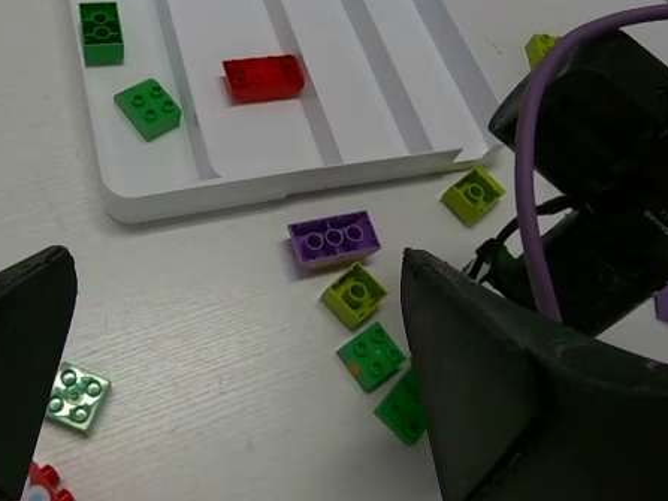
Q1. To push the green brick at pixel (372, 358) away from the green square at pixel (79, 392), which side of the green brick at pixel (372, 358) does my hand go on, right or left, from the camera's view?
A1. left

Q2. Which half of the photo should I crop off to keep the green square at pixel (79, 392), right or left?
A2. right

